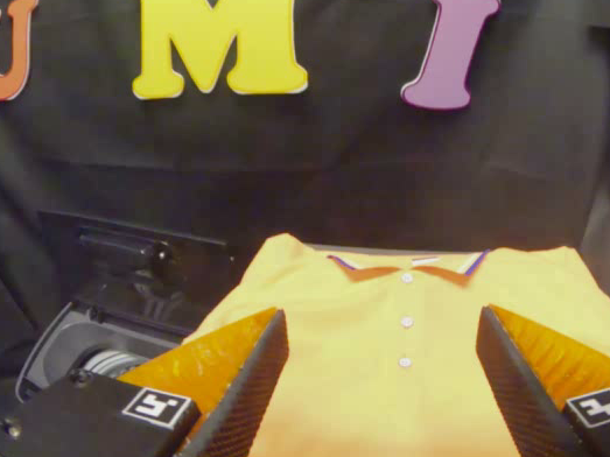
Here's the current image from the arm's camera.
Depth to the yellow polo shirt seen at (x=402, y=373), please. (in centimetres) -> 24.1 cm or so.
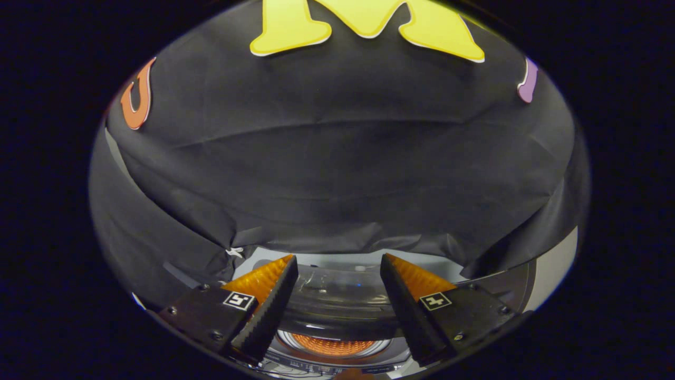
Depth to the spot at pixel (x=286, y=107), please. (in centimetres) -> 27.1 cm or so.
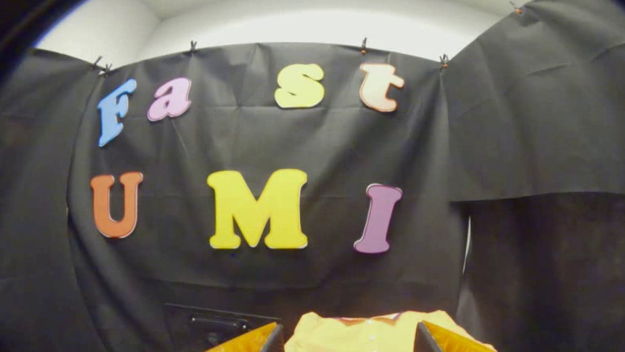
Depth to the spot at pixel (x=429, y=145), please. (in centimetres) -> 95.9 cm or so.
